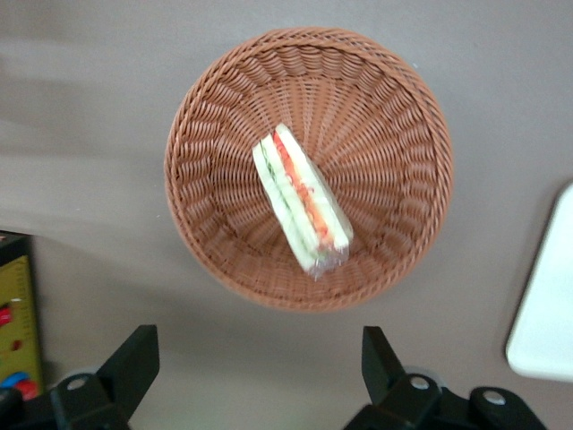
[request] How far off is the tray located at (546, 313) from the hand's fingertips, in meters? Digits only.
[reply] 0.441
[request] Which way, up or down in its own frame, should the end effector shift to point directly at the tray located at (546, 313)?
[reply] down
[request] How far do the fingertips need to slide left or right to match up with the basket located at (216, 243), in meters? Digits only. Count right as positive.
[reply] -0.071
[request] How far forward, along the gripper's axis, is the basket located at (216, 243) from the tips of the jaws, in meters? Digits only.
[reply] 0.242
